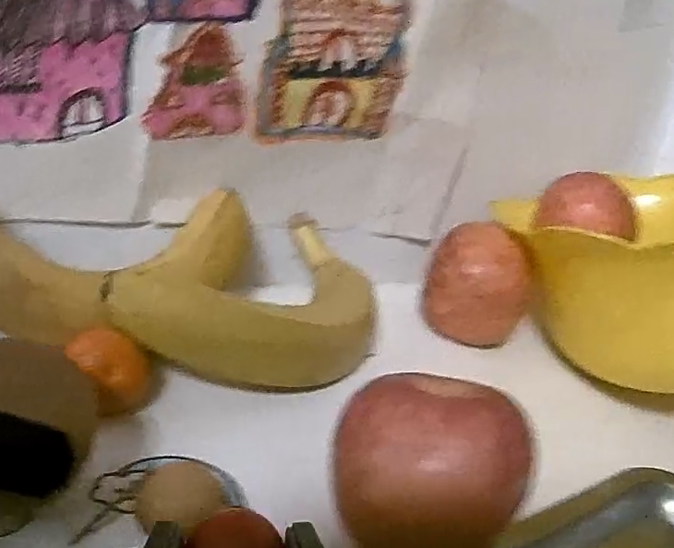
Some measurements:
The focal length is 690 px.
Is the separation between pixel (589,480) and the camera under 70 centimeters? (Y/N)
Y.
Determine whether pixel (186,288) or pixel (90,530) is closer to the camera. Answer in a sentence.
Pixel (90,530) is closer.
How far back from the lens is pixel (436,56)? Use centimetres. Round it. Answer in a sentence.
The camera is 37 centimeters from pixel (436,56).
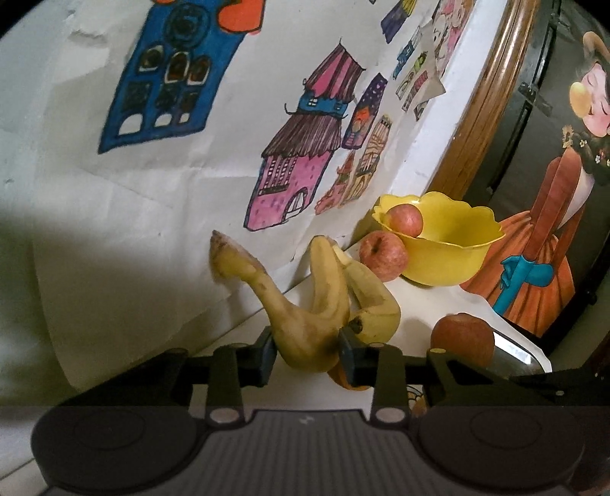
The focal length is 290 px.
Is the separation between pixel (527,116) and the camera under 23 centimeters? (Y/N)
N.
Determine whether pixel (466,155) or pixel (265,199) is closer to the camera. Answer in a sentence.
Pixel (265,199) is closer.
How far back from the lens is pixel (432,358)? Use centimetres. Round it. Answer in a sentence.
The camera is 9 centimeters from pixel (432,358).
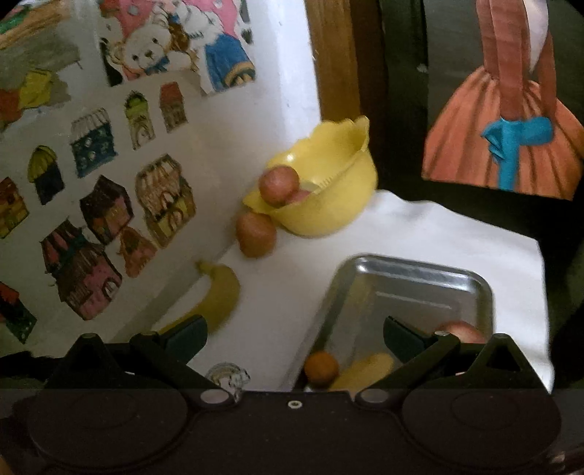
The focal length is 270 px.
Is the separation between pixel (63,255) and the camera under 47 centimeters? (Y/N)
Y.
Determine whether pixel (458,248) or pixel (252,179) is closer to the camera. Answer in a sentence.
Pixel (458,248) is closer.
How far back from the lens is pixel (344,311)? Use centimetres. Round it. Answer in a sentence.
The camera is 31 centimeters from pixel (344,311).
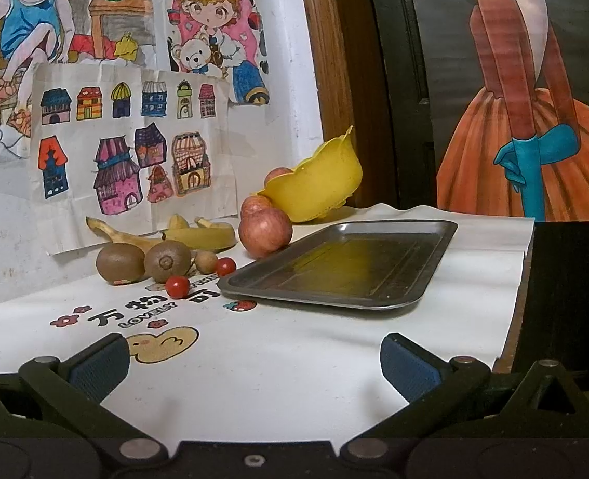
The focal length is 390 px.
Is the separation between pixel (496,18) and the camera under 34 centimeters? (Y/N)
N.
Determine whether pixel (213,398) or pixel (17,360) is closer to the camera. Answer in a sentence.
Pixel (213,398) is closer.
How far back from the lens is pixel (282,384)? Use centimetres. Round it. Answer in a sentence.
The camera is 23 centimeters from pixel (282,384).
